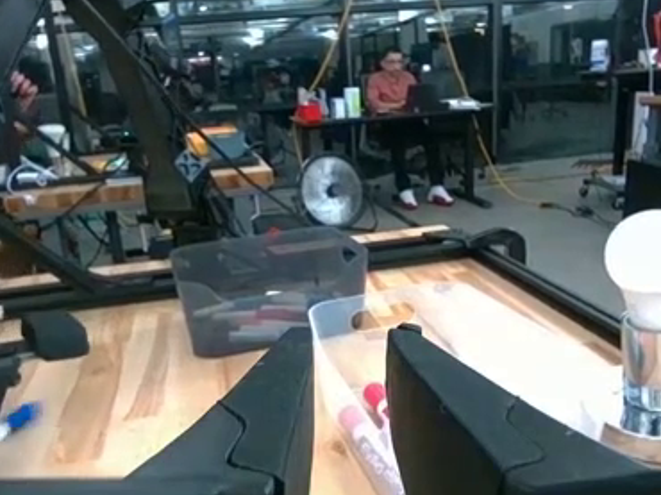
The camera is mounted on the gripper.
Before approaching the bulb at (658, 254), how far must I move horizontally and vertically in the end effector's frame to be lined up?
It's 0.206m right and 0.067m down in the gripper's frame.

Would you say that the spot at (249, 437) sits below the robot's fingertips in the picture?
Yes.

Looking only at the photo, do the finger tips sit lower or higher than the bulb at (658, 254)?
In the photo, the finger tips appear lower than the bulb at (658, 254).

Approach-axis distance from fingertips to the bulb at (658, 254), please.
That'd be 0.238m.

